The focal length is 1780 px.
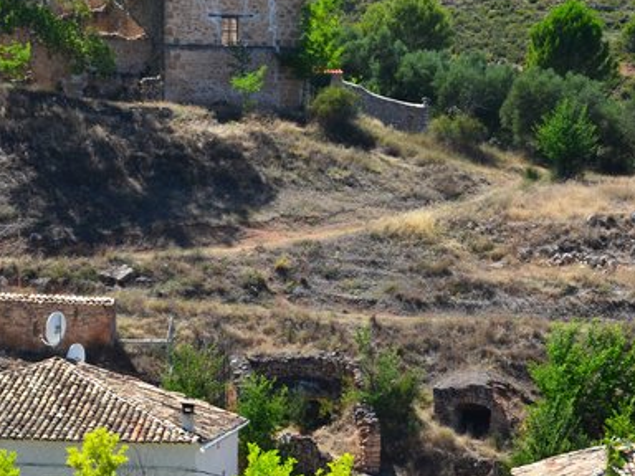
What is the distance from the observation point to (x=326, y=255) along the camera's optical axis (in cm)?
4866

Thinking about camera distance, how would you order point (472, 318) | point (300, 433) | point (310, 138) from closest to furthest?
point (300, 433)
point (472, 318)
point (310, 138)

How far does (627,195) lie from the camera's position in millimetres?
52468

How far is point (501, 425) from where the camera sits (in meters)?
38.9

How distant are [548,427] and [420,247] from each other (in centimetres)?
1406

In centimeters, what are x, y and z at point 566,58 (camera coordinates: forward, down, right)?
(7248, -718, 995)

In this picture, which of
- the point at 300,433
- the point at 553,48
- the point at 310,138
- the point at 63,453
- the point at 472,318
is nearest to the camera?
the point at 63,453

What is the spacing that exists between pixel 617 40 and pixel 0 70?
32.9 meters

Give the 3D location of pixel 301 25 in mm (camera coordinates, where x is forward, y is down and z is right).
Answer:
(60444, -7173, -538)

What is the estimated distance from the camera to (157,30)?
59.0 meters

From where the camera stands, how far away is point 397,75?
66.6 meters

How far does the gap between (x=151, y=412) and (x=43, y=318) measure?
336 inches

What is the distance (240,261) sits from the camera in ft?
157

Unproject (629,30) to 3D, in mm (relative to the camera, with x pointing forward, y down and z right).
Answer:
(80177, -9166, 13745)

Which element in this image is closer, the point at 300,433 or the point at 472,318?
the point at 300,433

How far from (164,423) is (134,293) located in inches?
563

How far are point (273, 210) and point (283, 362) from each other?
13179 millimetres

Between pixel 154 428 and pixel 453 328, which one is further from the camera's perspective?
pixel 453 328

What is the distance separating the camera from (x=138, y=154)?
5339 cm

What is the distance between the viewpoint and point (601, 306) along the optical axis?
45.9 metres

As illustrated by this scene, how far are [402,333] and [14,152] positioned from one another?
1507 cm

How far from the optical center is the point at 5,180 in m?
51.0
